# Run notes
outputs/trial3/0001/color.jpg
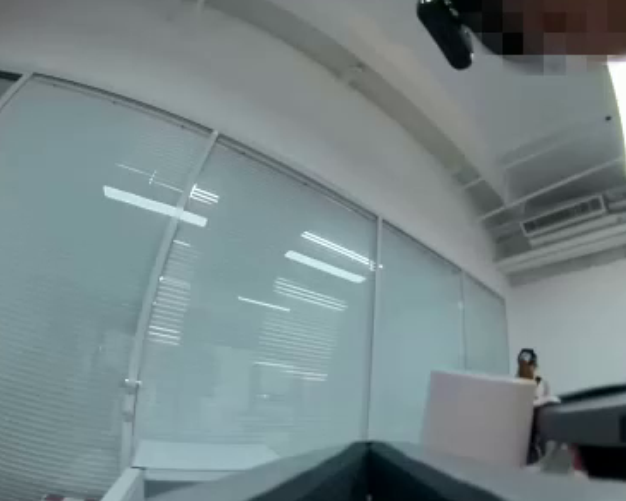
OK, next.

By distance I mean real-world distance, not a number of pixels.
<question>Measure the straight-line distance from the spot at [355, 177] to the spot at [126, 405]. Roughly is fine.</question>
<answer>1.9 m</answer>
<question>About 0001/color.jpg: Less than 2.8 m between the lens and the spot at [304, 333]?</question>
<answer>yes</answer>
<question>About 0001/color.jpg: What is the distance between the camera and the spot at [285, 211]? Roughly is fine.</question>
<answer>1.5 m</answer>
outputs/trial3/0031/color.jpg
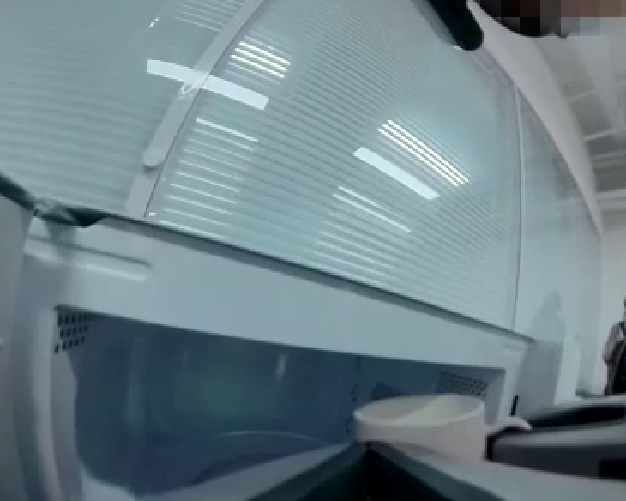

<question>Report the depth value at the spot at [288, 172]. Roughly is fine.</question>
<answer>0.5 m</answer>
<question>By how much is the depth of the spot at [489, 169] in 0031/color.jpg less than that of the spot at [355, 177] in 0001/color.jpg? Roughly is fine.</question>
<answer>1.1 m</answer>
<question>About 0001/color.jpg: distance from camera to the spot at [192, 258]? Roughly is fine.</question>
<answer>1.2 m</answer>
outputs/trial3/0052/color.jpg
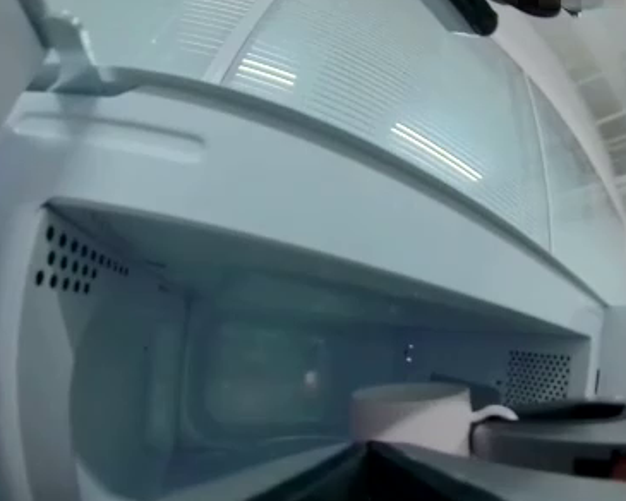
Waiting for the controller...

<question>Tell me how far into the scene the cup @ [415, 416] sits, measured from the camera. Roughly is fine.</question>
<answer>0.1 m</answer>
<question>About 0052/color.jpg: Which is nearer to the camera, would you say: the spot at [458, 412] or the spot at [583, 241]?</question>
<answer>the spot at [458, 412]</answer>
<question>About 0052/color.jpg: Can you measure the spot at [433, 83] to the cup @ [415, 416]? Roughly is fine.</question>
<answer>0.9 m</answer>
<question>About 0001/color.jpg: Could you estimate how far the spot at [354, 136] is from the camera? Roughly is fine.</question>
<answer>2.1 m</answer>
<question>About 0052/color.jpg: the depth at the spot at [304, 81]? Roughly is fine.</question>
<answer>0.5 m</answer>
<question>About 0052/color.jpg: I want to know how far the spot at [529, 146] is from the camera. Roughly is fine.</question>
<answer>0.9 m</answer>
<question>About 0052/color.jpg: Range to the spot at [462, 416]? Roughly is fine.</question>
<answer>0.1 m</answer>
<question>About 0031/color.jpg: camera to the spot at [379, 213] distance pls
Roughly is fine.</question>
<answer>0.6 m</answer>
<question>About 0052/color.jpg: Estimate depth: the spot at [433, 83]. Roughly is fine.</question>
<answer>0.7 m</answer>
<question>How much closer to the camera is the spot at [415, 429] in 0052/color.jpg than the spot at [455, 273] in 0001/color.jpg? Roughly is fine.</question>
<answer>2.1 m</answer>
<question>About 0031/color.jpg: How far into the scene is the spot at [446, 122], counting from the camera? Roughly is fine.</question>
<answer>0.8 m</answer>
